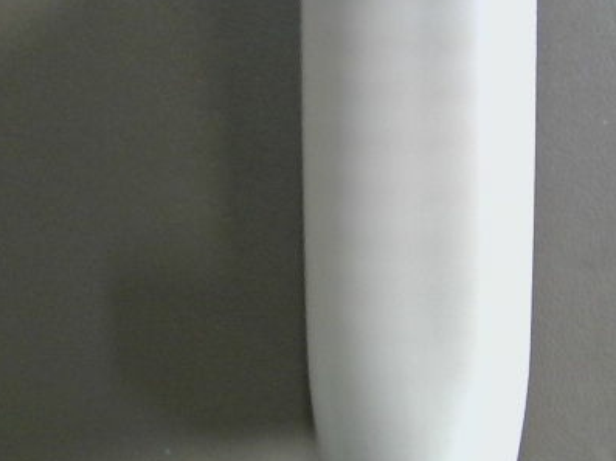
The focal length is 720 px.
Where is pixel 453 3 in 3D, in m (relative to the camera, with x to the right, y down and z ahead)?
(0.027, -0.043, 0.131)

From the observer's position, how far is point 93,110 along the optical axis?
186 mm

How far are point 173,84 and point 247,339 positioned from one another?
0.224 feet

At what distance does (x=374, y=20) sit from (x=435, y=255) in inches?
1.79

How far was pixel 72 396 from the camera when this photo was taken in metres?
0.195

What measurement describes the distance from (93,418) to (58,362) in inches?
0.68

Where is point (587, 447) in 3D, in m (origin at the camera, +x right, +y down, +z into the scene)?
(0.071, 0.055, 0.184)

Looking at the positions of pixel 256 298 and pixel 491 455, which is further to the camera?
pixel 256 298

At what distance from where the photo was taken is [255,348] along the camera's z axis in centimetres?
18.9

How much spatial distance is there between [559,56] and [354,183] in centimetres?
7.4

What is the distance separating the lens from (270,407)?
0.624 ft

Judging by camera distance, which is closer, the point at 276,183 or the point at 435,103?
the point at 435,103

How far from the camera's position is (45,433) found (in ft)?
0.645

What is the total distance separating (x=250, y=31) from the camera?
0.180 m

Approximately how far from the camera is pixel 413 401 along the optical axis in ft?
0.442

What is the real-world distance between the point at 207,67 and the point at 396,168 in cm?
7.2

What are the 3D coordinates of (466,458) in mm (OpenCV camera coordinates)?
(30, 42, 136)

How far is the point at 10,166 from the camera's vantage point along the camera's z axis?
0.623ft

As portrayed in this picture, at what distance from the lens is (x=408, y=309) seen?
0.134 metres

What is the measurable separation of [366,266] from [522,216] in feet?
0.111
